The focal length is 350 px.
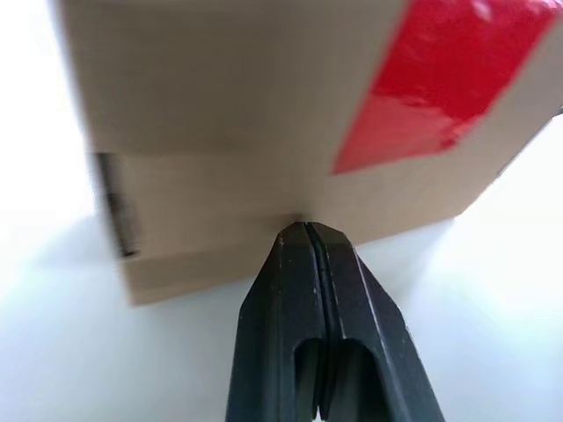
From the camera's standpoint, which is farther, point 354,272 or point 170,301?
point 170,301

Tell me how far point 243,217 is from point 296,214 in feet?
0.05

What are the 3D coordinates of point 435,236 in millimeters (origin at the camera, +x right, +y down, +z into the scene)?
(60, 9, 136)

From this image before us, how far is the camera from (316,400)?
0.07 m

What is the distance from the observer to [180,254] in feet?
0.28

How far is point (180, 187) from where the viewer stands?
6.8cm

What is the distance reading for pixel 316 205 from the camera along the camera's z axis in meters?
0.09

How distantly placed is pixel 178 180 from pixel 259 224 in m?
0.03

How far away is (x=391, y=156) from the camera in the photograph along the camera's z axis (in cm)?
8.3

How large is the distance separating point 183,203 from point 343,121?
3.6 centimetres

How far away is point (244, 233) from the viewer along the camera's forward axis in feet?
0.29

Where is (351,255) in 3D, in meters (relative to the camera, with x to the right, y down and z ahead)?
(0.014, 0.009, 0.071)

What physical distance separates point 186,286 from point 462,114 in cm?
8.2

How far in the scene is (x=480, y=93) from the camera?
2.93 inches

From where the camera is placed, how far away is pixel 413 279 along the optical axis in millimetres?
123

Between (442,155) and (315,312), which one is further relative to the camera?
(442,155)

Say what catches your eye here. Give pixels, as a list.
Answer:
- red tape (440, 79)
- box wall (221, 105)
